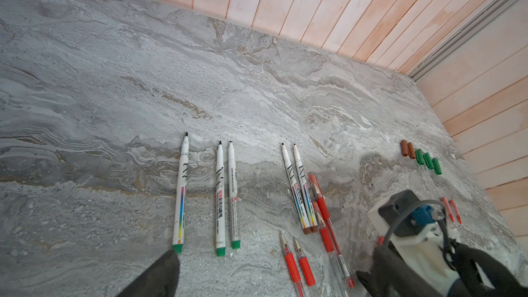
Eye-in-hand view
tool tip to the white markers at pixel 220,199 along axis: 11.8 cm
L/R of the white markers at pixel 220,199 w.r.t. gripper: Left
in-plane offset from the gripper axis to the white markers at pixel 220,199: 6.6 cm left / 7.2 cm down
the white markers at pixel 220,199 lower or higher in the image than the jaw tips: Higher
